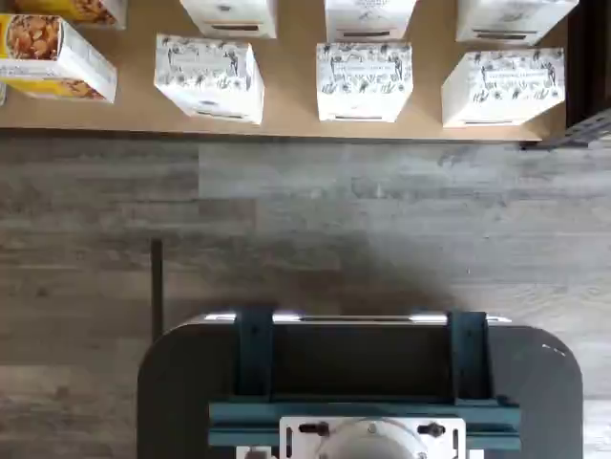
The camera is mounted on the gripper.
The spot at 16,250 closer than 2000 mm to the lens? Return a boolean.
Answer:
true
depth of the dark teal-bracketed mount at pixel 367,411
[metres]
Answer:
The dark teal-bracketed mount at pixel 367,411 sits about 0.585 m away.
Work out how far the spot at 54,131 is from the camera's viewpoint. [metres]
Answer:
Looks like 1.007 m.
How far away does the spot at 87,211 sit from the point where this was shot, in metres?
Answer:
Approximately 1.005 m.
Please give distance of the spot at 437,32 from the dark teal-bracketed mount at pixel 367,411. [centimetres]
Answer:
That's roughly 62.1 cm.
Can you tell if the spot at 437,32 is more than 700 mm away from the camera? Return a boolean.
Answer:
true
